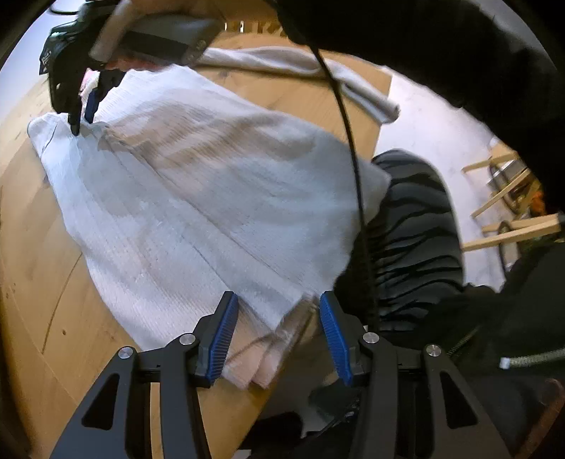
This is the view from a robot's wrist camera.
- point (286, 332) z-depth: 11.5 cm
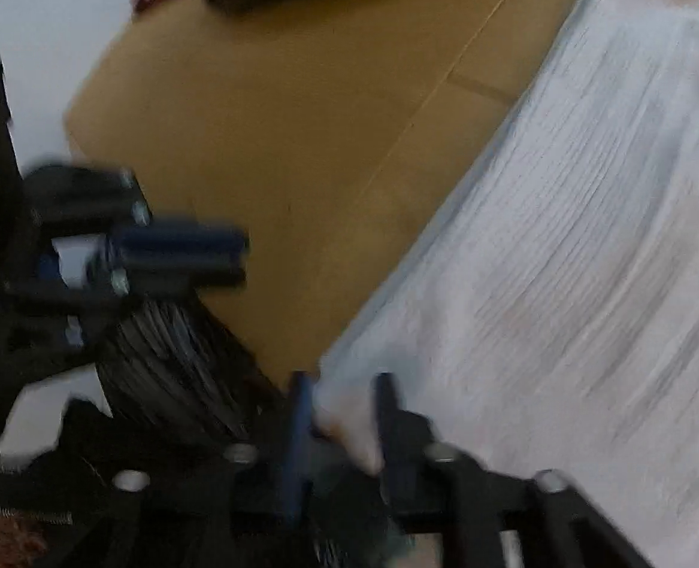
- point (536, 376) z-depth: 13.0 cm
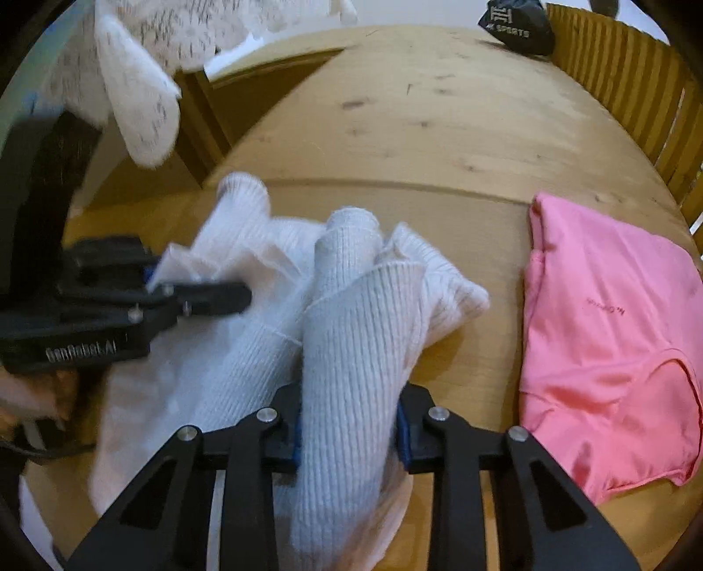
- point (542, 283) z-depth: 16.0 cm
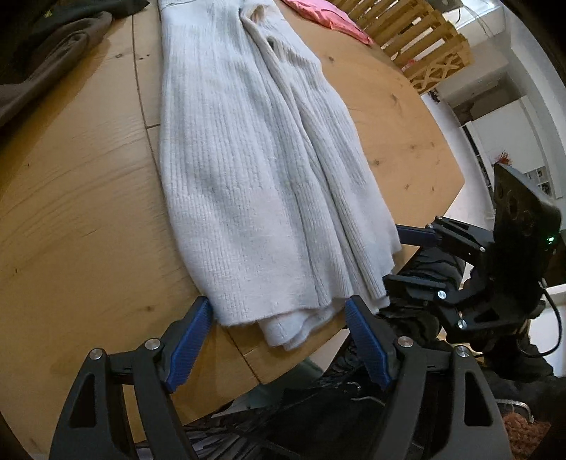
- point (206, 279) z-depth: 11.1 cm
